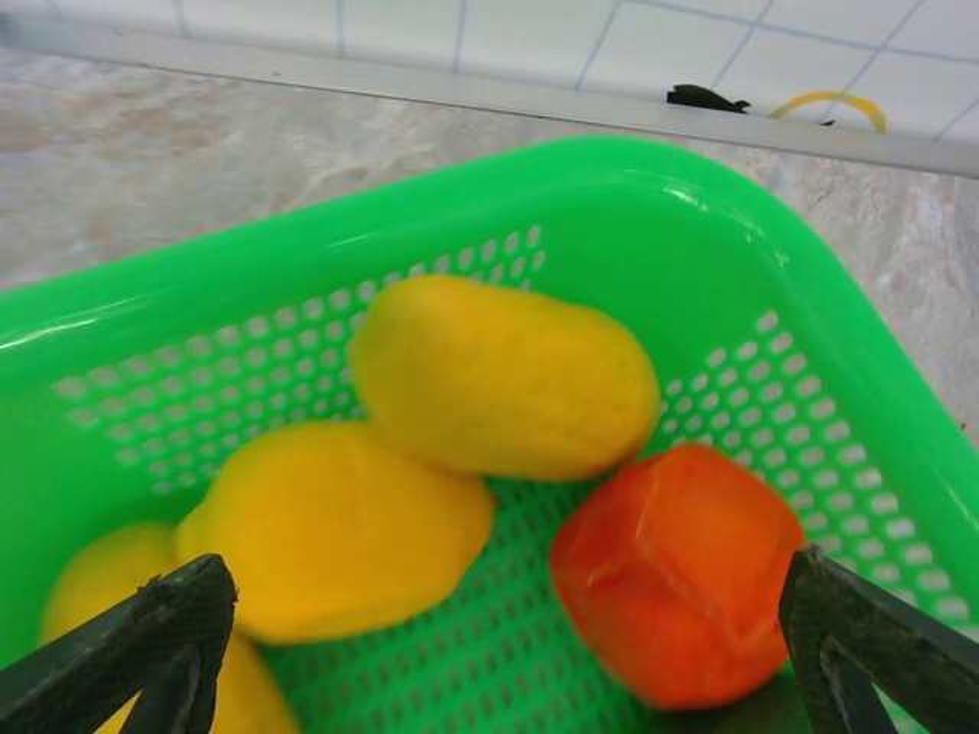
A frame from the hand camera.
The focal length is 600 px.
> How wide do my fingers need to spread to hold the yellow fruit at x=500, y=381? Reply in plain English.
The yellow fruit at x=500, y=381: about 50 mm.
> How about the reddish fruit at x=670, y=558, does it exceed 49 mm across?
yes
